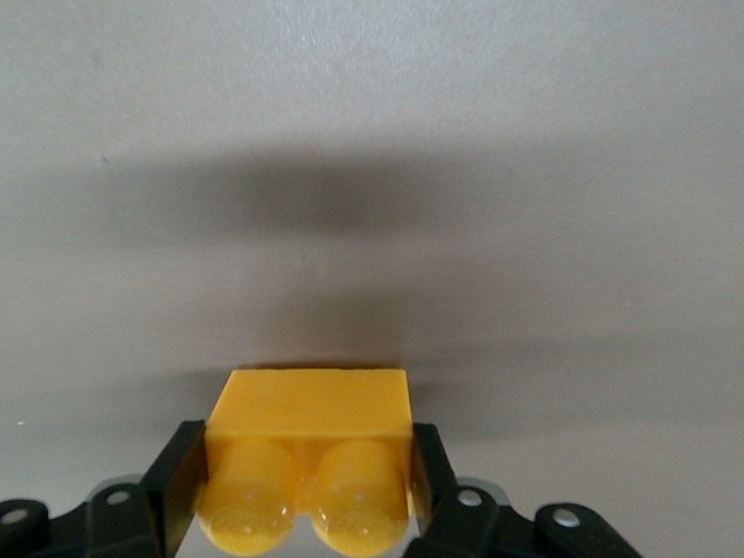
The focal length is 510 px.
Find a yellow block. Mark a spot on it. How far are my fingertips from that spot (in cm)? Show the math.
Where the fingertips would meet: at (308, 446), depth ≈ 16.4 cm
Yellow block: at (303, 441), depth ≈ 14.3 cm
Forward = object depth − fingertip depth = 14.3 − 16.4 = -2.1 cm
Right of the fingertips ≈ 0.0 cm
Down from the fingertips ≈ -0.9 cm
Distance = √(forward² + right² + down²) = √((-2.1)² + 0.0² + (-0.9)²) = 2.3 cm
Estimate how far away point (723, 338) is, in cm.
17.9
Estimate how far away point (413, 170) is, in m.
0.165
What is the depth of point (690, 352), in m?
0.181
